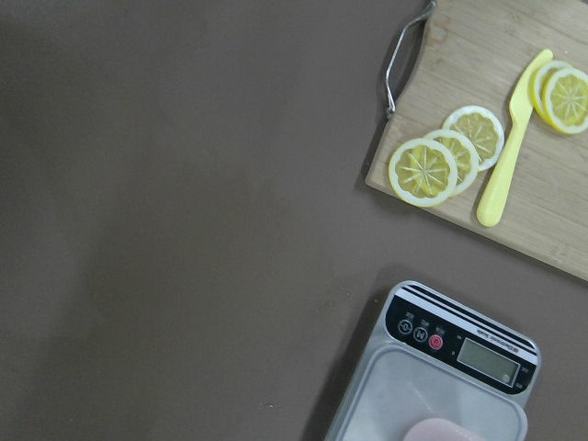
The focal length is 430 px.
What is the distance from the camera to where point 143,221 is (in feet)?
1.187

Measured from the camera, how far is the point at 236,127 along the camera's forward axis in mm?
375

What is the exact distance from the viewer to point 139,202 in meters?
0.362

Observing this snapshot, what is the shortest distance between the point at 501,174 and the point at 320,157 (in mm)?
161

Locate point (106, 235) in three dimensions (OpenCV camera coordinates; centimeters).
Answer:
(-15.8, 1.1, 35.8)

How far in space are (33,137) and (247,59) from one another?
193mm

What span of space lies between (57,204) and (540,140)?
429 millimetres

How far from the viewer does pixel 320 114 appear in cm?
38.3

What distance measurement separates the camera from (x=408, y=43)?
397 millimetres

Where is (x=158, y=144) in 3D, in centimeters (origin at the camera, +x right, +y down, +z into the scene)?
(-11.7, -6.7, 36.7)

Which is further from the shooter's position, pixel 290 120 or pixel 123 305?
pixel 290 120

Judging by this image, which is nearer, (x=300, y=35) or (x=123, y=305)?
(x=123, y=305)

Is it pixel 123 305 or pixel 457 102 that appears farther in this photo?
pixel 457 102

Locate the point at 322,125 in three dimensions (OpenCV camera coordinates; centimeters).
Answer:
(2.6, -8.7, 38.3)

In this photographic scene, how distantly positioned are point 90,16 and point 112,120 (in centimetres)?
9.4

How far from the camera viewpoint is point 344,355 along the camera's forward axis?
1.220 ft

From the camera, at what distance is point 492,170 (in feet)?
1.258

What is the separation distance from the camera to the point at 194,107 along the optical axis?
14.65 inches

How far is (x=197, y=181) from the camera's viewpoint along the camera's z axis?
14.50 inches

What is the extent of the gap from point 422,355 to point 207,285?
18.8cm

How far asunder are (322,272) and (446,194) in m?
0.127
